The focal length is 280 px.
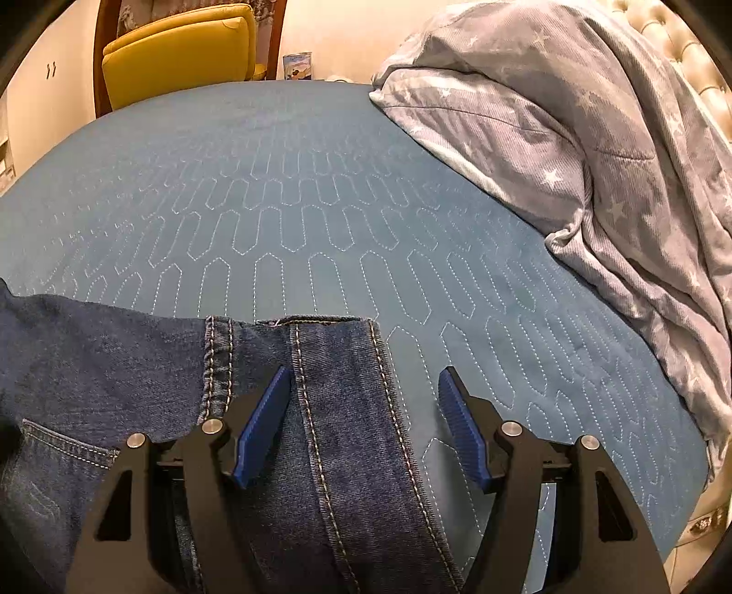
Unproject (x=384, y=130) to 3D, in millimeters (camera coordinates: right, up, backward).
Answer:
(31, 323, -456)

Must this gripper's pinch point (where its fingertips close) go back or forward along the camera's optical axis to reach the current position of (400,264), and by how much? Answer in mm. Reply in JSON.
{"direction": "forward", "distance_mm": 73}

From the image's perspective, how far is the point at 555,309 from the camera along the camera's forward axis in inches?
8.13

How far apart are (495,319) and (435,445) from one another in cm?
10.3

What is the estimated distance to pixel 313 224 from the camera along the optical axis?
0.215 m

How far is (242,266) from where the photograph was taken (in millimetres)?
172

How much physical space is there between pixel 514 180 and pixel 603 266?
0.496 feet

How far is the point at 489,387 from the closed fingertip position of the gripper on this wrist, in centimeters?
7.4

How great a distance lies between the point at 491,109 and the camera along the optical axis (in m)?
0.291

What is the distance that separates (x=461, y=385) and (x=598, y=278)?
0.255 m

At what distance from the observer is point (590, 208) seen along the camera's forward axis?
0.230 m

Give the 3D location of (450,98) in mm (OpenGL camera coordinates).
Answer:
(132, 324, -346)

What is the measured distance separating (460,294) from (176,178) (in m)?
0.310

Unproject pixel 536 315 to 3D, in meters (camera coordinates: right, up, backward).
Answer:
(0.136, -0.010, -0.197)

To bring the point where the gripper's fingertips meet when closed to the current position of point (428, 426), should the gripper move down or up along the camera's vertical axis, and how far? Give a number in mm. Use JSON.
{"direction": "down", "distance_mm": 25}

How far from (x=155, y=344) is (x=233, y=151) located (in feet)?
0.974

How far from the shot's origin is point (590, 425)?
0.137 metres

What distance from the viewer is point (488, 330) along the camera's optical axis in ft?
0.580

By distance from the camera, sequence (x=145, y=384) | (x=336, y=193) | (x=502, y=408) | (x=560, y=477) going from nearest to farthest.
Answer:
(x=560, y=477)
(x=145, y=384)
(x=502, y=408)
(x=336, y=193)

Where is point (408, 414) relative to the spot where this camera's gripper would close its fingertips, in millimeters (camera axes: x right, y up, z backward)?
(19, -19, -2)

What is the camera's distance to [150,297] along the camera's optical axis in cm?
14.0

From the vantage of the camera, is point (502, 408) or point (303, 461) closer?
point (303, 461)

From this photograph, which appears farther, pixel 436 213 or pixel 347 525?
pixel 436 213

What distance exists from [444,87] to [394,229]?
0.342 metres

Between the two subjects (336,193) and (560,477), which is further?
(336,193)

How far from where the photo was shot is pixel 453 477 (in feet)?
0.368

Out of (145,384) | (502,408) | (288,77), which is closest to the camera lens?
(145,384)
